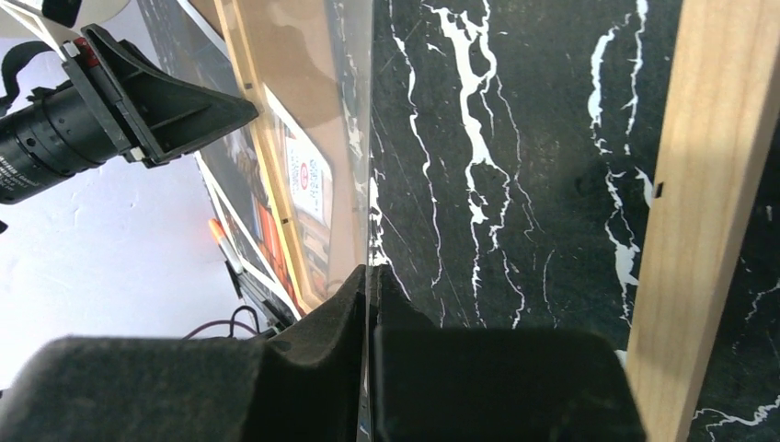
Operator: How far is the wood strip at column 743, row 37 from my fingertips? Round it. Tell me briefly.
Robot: Estimated at 12 cm.
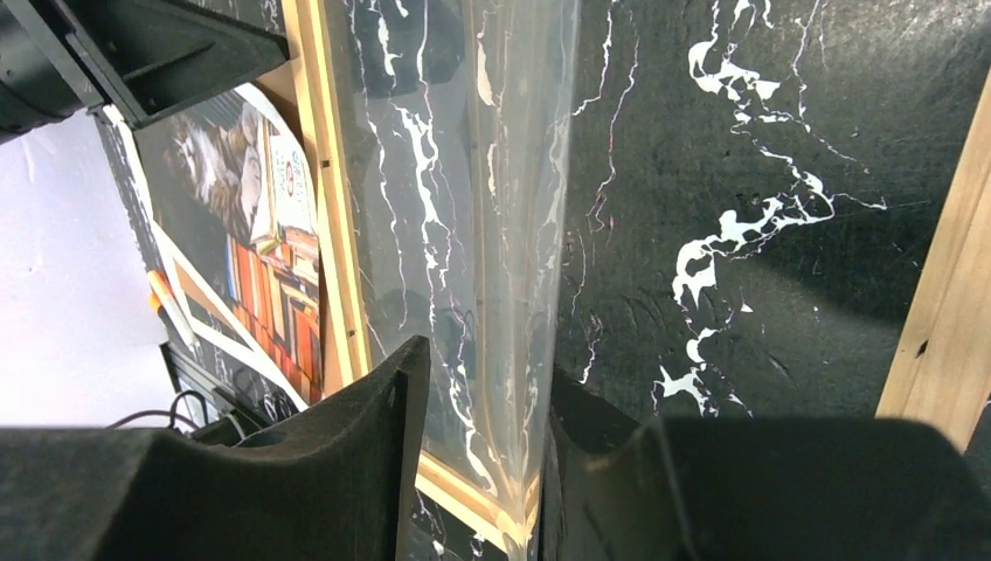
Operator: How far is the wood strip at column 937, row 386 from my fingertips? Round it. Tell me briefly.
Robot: Estimated at 14 cm.
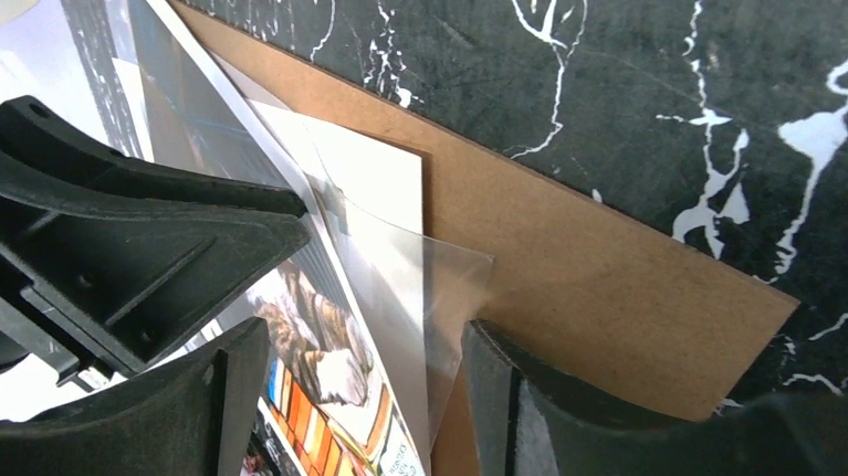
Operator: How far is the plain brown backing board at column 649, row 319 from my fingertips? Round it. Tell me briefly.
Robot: Estimated at 8 cm.
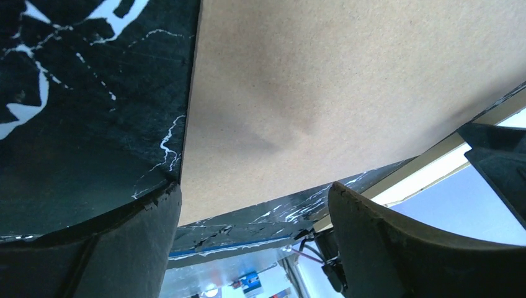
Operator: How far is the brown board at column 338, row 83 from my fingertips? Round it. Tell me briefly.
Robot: Estimated at 7 cm.
